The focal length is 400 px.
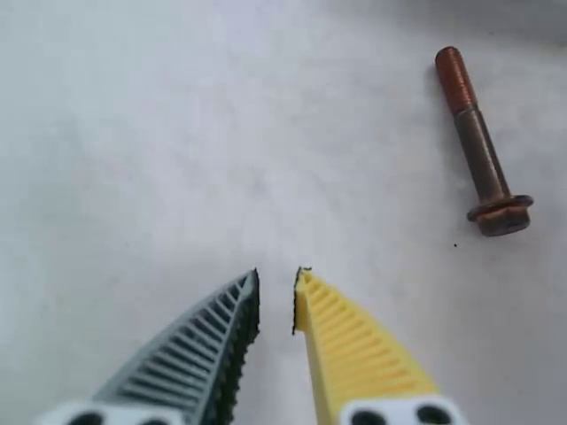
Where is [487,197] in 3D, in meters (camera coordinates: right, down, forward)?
(0.078, -0.006, 0.153)

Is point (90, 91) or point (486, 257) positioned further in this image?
point (90, 91)

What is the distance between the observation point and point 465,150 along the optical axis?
0.533 feet

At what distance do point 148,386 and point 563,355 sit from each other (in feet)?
0.458

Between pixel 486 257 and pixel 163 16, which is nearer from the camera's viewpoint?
pixel 486 257

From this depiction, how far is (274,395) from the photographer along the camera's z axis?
0.518 feet

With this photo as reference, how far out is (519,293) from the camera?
149 mm

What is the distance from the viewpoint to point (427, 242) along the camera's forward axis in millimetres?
161

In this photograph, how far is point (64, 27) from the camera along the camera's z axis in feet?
0.774

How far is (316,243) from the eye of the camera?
17.0cm

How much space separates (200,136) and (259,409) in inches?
4.94

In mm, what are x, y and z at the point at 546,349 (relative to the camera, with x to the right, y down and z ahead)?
(94, 48, 142)

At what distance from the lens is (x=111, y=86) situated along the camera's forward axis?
0.712 ft

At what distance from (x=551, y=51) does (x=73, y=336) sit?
24.4cm

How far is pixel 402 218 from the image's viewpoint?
16.5cm

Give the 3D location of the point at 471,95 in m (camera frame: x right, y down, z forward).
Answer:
(0.077, -0.048, 0.164)

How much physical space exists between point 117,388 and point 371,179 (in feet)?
0.411

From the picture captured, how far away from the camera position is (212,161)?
0.192 meters

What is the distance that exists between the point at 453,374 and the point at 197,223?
0.122 m

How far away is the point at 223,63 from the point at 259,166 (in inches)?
2.44
